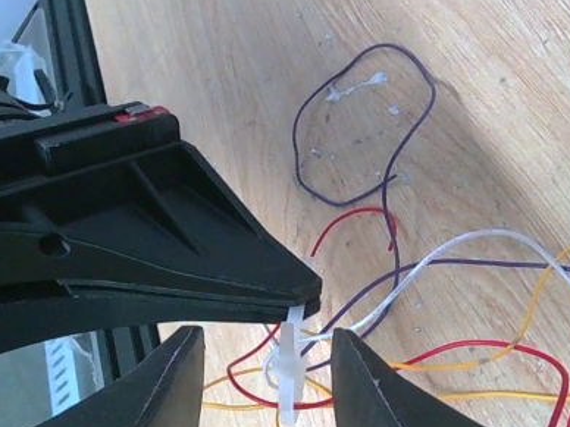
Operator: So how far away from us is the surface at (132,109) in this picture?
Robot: Its depth is about 20.8 centimeters.
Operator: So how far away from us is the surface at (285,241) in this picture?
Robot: Its depth is about 32.8 centimeters.
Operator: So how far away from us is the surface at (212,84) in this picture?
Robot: Its depth is about 41.9 centimeters.
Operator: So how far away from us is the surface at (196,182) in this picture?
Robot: Its depth is about 20.4 centimeters.
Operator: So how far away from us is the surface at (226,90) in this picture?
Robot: Its depth is about 40.6 centimeters.
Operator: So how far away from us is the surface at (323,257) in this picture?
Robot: Its depth is about 30.6 centimeters.
